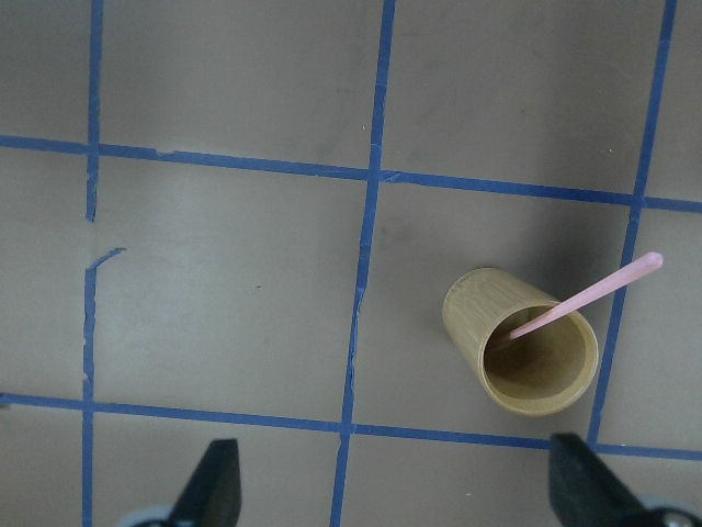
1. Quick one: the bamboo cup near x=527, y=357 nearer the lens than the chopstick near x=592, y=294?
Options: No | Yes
No
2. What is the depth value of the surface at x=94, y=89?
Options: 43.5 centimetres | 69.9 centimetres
43.5 centimetres
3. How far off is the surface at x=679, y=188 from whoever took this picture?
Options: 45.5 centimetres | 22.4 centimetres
45.5 centimetres
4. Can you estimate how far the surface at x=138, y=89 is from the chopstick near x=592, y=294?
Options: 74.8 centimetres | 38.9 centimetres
38.9 centimetres
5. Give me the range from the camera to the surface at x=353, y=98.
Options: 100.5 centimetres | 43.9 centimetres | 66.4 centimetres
43.9 centimetres
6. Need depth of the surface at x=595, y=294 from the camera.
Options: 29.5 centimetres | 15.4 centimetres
29.5 centimetres
